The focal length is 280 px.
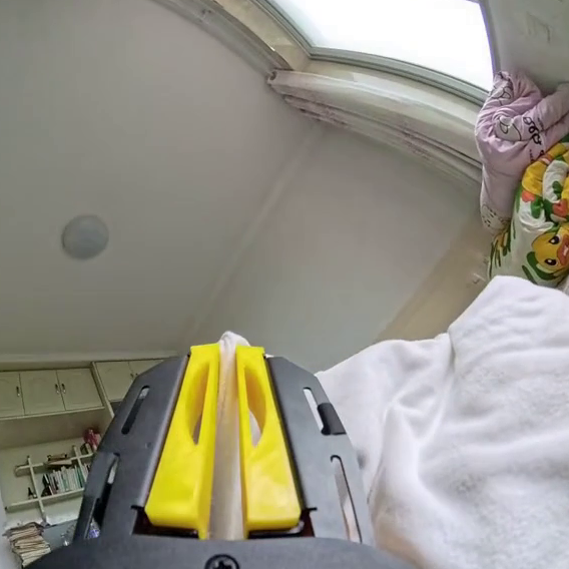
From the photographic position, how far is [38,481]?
6.357 feet

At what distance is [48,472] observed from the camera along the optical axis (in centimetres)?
209.0

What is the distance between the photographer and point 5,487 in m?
1.608

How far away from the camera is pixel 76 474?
219.8 cm

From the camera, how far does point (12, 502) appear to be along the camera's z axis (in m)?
1.537
